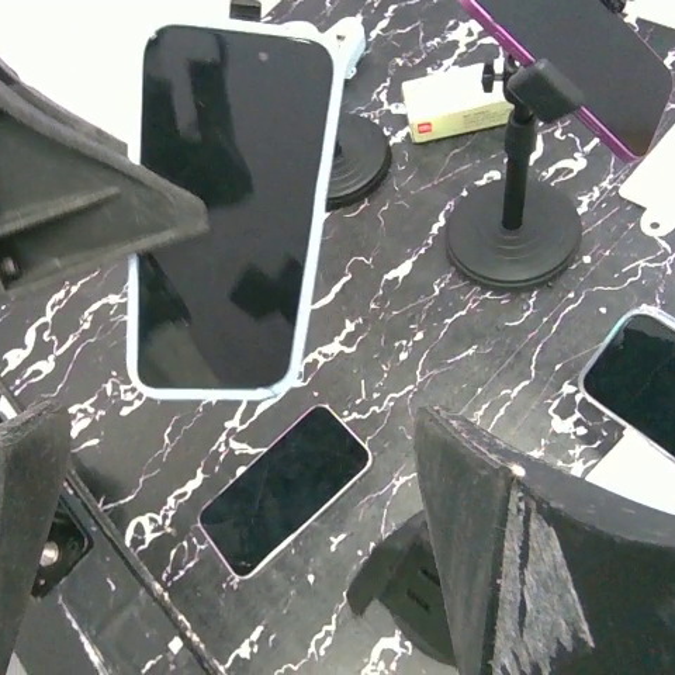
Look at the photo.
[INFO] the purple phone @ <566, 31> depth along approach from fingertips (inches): 10.2
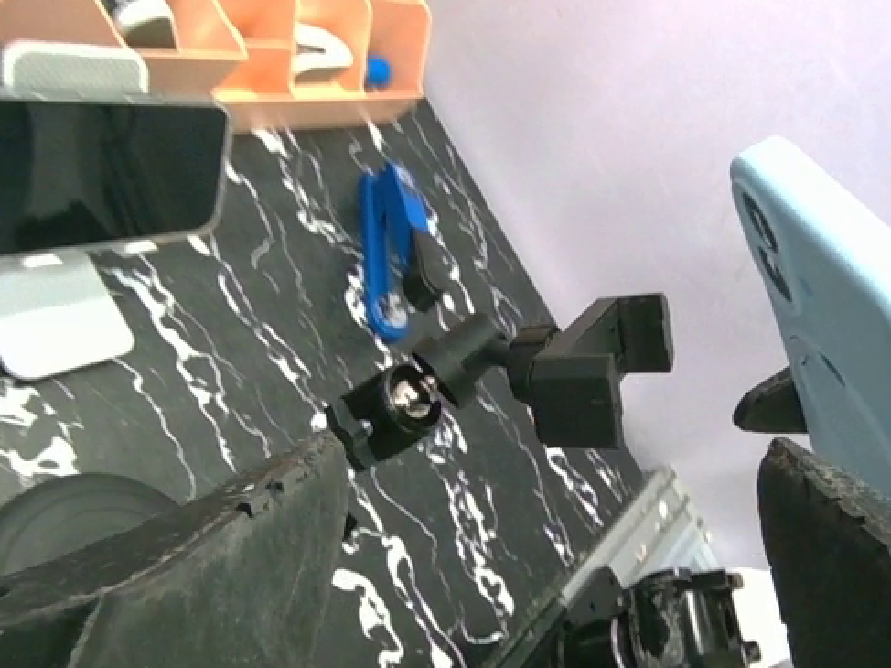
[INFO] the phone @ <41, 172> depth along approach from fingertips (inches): 7.6
